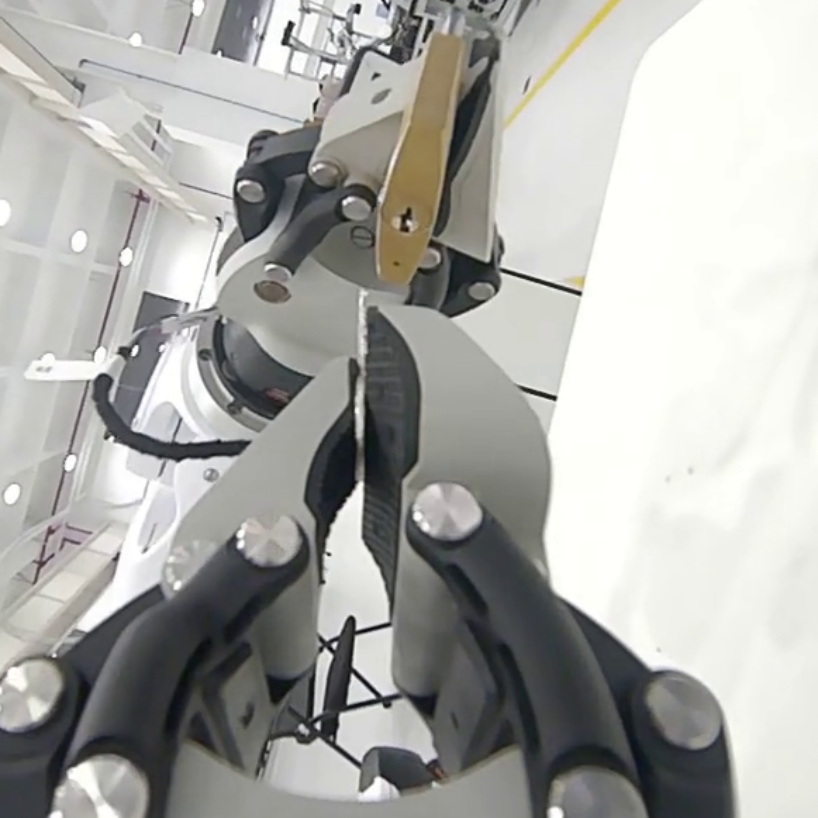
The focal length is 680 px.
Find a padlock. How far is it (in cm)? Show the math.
Location: (418, 156)
Endpoints: (389, 281), (451, 33)
Size in the image = √((451 - 389)² + (281 - 33)²) = 256 px
True size ≈ 5.7 cm
Distance = focal length · true size / size in the image = 680 · 5.7 / 256 = 15.1 cm
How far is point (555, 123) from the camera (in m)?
3.583
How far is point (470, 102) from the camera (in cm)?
15.3
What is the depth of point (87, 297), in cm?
673.7
